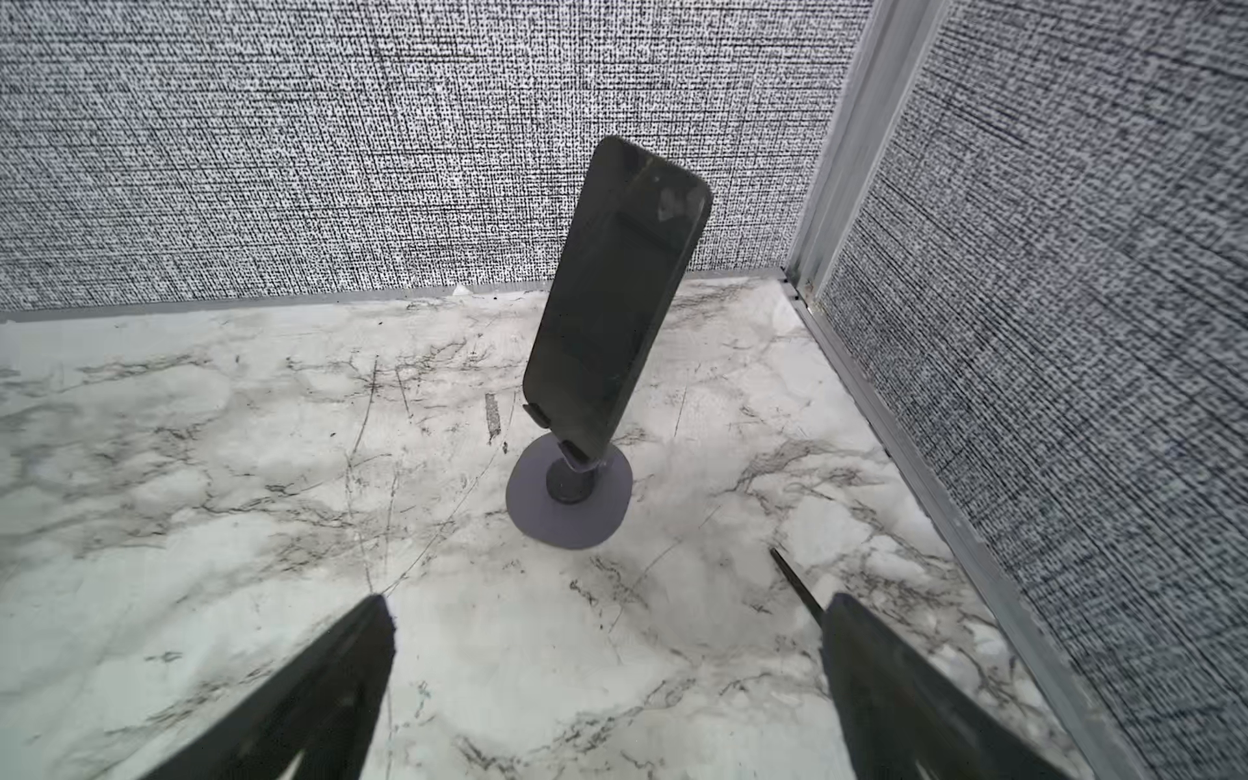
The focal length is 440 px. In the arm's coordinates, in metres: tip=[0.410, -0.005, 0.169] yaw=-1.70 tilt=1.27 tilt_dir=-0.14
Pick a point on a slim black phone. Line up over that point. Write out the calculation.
Slim black phone: pixel (617, 290)
Where the gripper would land: (593, 746)
Error right in the picture ≈ 0.010 m
Error up in the picture ≈ 0.143 m
Picture right, in the arm's axes = (cos(yaw), sin(yaw)) = (cos(-1.70), sin(-1.70)) = (-0.129, -0.992)
Picture up, in the arm's axes = (-sin(yaw), cos(yaw)) = (0.992, -0.129)
Move = error right · picture right + error up · picture up = 0.010 · (-0.129, -0.992) + 0.143 · (0.992, -0.129) = (0.141, -0.028) m
New position = tip + move = (0.410, -0.005) + (0.141, -0.028) = (0.551, -0.033) m
Distance to move = √(0.141² + (-0.028)²) = 0.144 m
Already lined up (within 0.02 m)? 0.144 ≥ 0.02, so no
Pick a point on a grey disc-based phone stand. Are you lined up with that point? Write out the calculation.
Grey disc-based phone stand: pixel (571, 500)
Where the gripper would land: (593, 746)
Error right in the picture ≈ -0.015 m
Error up in the picture ≈ 0.117 m
Picture right, in the arm's axes = (cos(yaw), sin(yaw)) = (cos(-1.70), sin(-1.70)) = (-0.129, -0.992)
Picture up, in the arm's axes = (-sin(yaw), cos(yaw)) = (0.992, -0.129)
Move = error right · picture right + error up · picture up = -0.015 · (-0.129, -0.992) + 0.117 · (0.992, -0.129) = (0.118, 0.000) m
New position = tip + move = (0.410, -0.005) + (0.118, 0.000) = (0.528, -0.005) m
Distance to move = √(0.118² + 0.000²) = 0.118 m
Lined up (within 0.02 m)? 0.118 ≥ 0.02, so no
